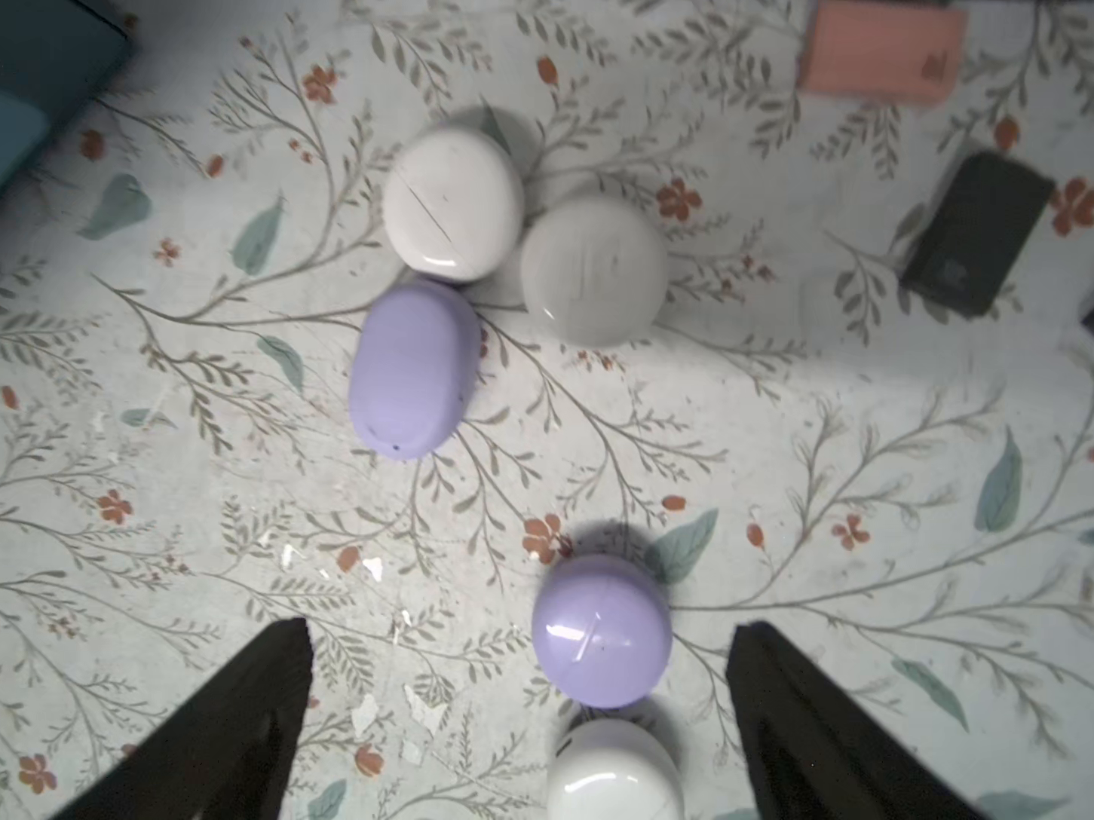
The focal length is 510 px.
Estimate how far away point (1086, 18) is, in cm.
16.3
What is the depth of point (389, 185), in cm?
17.1
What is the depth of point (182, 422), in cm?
20.5
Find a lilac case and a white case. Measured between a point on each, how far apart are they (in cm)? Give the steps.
Lilac case: at (602, 631), depth ≈ 17.2 cm
White case: at (614, 772), depth ≈ 17.8 cm
Difference across the image ≈ 4.9 cm
Depth difference = 17.8 - 17.2 = 0.6 cm
Straight-line distance = √(difference across the image² + depth difference²) = √(4.9² + 0.6²) = 4.9 cm
